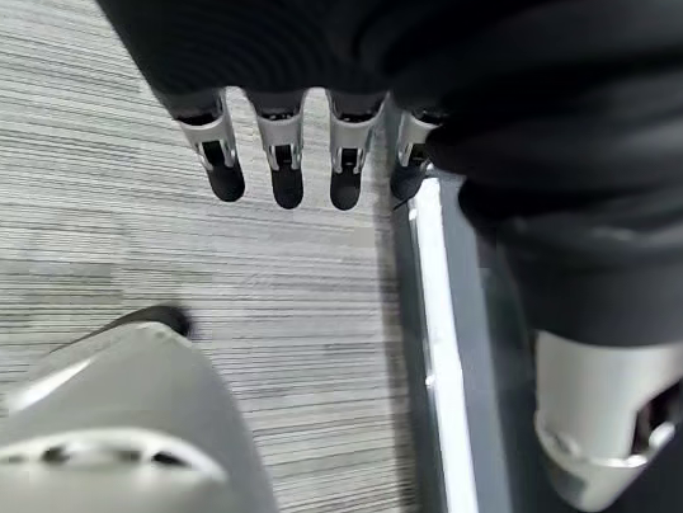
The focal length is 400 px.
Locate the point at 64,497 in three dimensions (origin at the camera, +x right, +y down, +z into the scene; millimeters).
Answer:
(-89, 77, 122)

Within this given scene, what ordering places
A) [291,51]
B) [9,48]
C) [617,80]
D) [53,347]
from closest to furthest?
[617,80]
[291,51]
[53,347]
[9,48]

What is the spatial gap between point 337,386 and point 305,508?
0.608ft

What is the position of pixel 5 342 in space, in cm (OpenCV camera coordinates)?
(-42.6, 10.9, 49.8)

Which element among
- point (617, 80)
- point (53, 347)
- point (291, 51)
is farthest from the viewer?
point (53, 347)

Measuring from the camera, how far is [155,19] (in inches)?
2.69

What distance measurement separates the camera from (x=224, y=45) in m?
0.074

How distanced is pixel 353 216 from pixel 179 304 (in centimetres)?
32.6

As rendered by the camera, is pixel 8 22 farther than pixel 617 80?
Yes

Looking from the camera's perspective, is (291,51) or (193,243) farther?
(193,243)

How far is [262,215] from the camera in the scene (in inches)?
25.76

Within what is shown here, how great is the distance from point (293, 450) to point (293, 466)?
0.078 ft

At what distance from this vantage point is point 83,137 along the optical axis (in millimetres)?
588

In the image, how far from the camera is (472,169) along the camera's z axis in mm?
62

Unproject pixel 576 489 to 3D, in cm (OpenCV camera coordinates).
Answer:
(5.1, 5.0, 8.1)

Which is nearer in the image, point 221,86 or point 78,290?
point 221,86

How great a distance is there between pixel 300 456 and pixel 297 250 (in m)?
0.325

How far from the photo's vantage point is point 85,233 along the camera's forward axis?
55.9cm

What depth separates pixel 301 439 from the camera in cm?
59.4

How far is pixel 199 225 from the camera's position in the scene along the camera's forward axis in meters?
0.615

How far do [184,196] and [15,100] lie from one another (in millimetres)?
248

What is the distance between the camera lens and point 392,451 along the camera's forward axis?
64.4 centimetres

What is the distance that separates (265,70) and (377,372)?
2.086 ft
